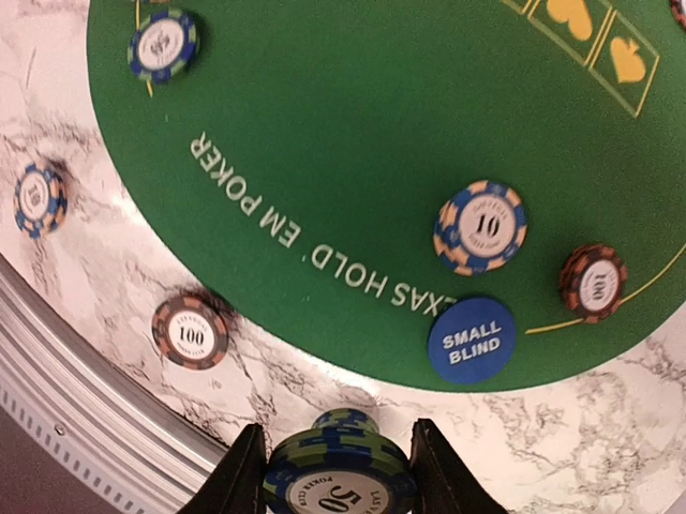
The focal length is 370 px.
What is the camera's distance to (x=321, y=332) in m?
0.182

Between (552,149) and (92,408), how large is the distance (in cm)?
32.7

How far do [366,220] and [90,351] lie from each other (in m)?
0.189

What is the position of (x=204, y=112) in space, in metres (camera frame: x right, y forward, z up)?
(-0.064, 0.166, 0.070)

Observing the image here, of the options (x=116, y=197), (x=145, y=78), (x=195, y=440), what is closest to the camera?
(x=145, y=78)

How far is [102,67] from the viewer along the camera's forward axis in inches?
6.40

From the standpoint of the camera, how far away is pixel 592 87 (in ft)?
0.510

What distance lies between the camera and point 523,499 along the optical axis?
0.667ft

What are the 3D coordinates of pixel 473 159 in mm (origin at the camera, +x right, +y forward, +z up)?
(67, 166, 46)

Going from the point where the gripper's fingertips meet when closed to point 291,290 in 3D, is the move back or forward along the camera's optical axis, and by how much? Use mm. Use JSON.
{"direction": "forward", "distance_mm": 86}

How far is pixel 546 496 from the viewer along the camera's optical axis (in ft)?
0.666

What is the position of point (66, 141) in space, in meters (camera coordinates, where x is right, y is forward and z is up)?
(-0.158, 0.172, 0.067)

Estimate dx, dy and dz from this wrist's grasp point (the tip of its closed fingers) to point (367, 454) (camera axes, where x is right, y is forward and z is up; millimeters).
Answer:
(6, -17, 5)

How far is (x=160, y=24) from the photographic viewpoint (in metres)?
0.149

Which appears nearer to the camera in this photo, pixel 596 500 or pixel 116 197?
pixel 116 197

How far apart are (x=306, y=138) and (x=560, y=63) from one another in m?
0.143

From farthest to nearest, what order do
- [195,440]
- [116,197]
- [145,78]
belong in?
1. [195,440]
2. [116,197]
3. [145,78]

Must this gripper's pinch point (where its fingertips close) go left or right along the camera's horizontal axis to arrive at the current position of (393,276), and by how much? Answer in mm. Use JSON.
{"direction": "right", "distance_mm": 28}

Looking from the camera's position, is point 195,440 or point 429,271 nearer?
point 429,271

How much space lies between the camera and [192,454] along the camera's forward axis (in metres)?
0.207

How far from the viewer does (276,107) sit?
165 mm

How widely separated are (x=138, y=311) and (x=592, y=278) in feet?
0.800

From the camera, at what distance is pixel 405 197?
0.170 metres

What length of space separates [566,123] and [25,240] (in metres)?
0.331

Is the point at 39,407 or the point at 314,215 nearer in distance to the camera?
the point at 314,215

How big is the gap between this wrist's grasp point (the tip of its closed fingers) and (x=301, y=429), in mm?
115

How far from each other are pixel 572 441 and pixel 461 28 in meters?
0.265
